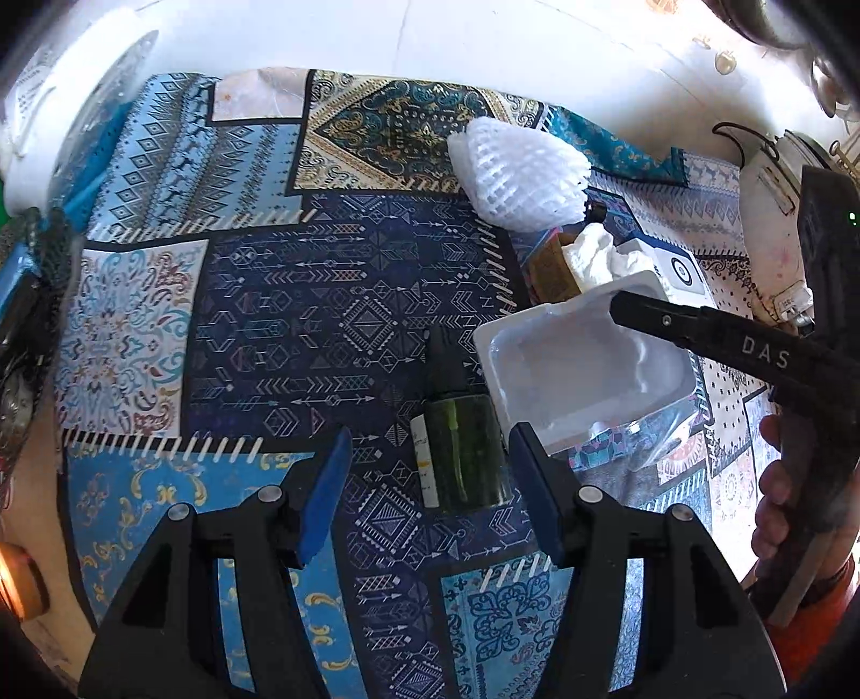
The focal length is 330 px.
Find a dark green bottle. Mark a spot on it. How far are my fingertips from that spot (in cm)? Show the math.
Where the fingertips would meet: at (430, 433), depth ≈ 13.1 cm
Dark green bottle: at (464, 435), depth ≈ 13.8 cm
Forward = object depth − fingertip depth = 13.8 − 13.1 = 0.7 cm
Right of the fingertips ≈ 1.4 cm
Down from the fingertips ≈ 0.3 cm
Distance = √(forward² + right² + down²) = √(0.7² + 1.4² + 0.3²) = 1.6 cm
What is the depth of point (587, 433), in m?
0.14
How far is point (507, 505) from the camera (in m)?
0.16
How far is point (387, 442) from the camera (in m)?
0.16
